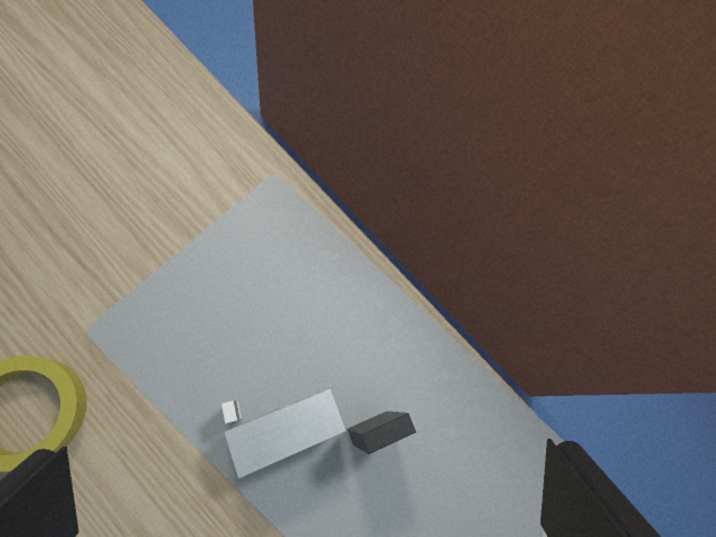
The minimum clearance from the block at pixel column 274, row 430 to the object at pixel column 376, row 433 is 1.0 cm.
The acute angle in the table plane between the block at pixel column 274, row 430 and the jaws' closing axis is 21°.
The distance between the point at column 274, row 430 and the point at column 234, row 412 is 4.2 cm.
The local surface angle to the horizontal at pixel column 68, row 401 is 0°.
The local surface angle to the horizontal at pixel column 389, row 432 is 0°.
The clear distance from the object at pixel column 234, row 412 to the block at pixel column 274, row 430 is 0.5 cm.
